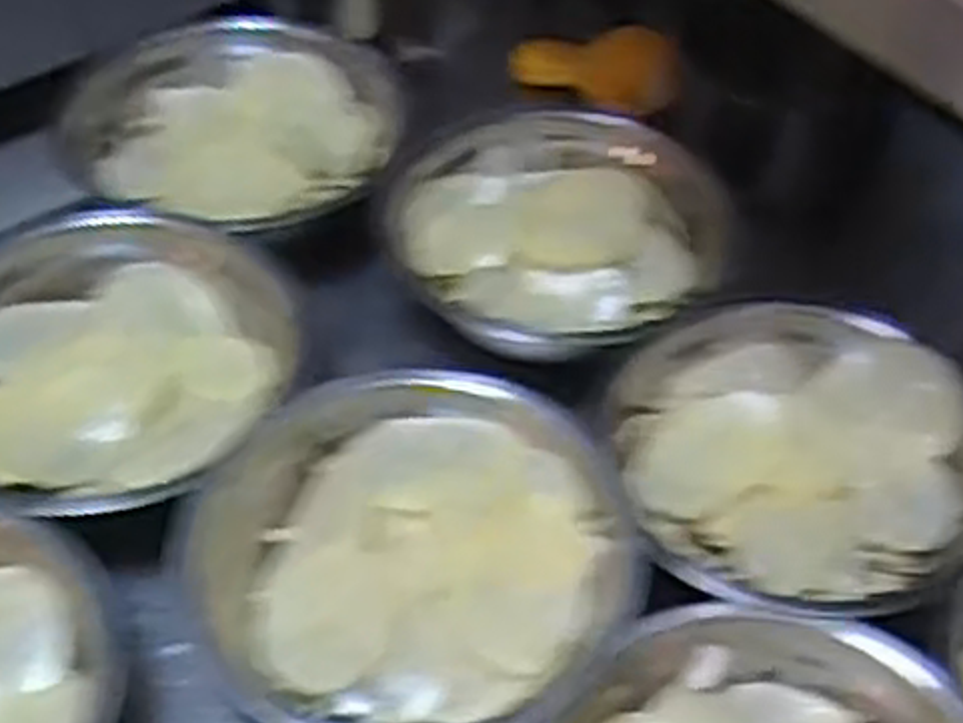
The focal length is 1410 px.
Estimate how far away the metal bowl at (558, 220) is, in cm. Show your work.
Edges: (378, 227), (738, 227)
Physical size: about 20.1 cm
Size in pixels = 738 - 378 = 360 px
Distance from the camera = focal length * physical size / size in pixels = 1410 * 20.1 / 360 = 78.7 cm
